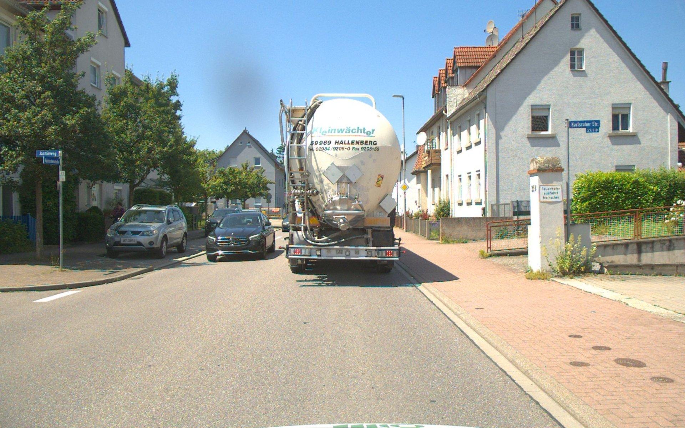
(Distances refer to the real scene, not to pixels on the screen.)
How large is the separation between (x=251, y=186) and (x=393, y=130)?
39.4 meters

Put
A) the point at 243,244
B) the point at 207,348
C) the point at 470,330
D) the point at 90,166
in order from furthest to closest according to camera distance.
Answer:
the point at 243,244 > the point at 90,166 > the point at 470,330 > the point at 207,348

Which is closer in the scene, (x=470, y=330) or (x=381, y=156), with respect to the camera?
(x=470, y=330)

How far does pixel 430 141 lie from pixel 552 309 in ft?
112

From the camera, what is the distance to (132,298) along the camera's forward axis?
10.3m

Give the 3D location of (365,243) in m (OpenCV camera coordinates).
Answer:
(0.35, 0.66, 11.99)

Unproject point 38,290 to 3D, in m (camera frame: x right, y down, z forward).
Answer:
(-6.02, 1.48, 11.21)

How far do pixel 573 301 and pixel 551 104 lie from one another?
2050cm

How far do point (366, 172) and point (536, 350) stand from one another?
6002 millimetres

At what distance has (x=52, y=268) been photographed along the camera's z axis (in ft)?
47.7

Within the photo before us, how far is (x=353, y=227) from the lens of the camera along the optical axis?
469 inches

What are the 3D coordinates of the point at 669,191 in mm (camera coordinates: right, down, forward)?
(12745, -711, 22841)

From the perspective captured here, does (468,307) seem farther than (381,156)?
No

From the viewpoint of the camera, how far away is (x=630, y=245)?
1685cm

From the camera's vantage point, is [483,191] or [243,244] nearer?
[243,244]

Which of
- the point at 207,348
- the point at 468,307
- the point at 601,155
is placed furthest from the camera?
the point at 601,155

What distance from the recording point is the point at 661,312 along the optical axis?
810 cm

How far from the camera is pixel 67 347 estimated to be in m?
6.48

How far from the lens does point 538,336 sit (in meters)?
6.80

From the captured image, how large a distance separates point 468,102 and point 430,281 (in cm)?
1917

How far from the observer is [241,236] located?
18.4m

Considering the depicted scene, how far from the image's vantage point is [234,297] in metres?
10.1

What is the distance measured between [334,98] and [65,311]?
20.5 ft
